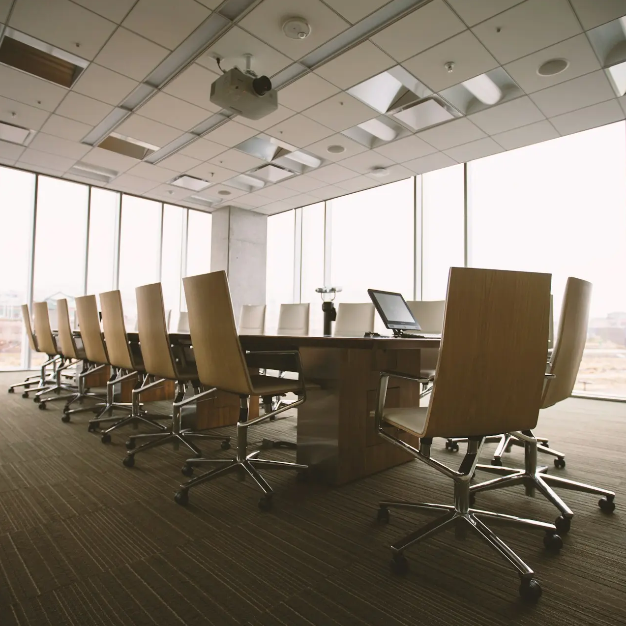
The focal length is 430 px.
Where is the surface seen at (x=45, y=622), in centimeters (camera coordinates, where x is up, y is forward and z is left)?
(-92, 128, 79)

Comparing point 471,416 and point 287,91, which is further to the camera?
point 287,91

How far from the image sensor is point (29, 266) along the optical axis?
780 centimetres

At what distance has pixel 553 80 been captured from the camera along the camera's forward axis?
4.49m

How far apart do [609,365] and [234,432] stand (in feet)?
16.5

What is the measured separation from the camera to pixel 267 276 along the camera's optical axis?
32.8 ft

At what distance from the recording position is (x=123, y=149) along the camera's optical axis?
668cm

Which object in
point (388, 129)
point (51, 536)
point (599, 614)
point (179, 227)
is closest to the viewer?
point (599, 614)

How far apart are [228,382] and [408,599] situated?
48.9 inches

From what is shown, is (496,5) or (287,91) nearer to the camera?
(496,5)

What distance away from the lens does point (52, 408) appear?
4.61 metres

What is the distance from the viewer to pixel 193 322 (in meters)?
2.34

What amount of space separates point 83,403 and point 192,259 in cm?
568

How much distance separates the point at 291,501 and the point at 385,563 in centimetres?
70

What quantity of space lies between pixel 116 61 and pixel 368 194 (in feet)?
16.3

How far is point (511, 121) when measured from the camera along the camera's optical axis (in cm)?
532

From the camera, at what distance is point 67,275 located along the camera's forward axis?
26.9ft

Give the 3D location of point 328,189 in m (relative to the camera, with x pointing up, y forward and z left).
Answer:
(2.33, 8.14, -0.29)

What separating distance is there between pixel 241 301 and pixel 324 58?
5.74 m

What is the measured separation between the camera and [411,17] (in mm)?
3706

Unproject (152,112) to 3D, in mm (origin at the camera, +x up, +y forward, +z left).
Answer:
(2486, 5364, 1998)

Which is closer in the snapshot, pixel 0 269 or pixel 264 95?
pixel 264 95

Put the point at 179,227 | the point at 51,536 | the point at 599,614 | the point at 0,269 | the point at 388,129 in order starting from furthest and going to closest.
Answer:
the point at 179,227, the point at 0,269, the point at 388,129, the point at 51,536, the point at 599,614
